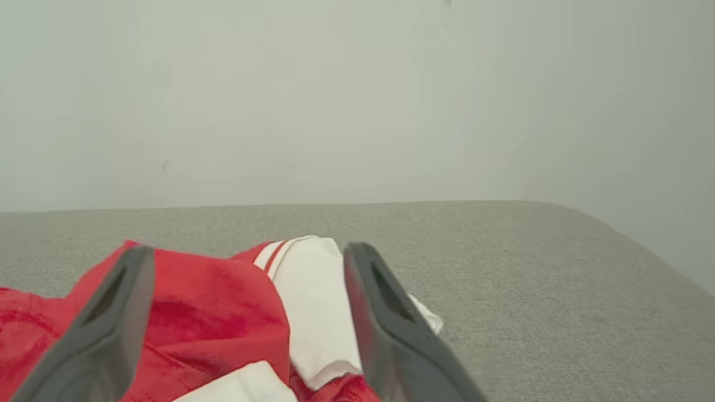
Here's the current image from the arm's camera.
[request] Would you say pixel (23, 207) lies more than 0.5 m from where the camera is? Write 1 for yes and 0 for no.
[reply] 1
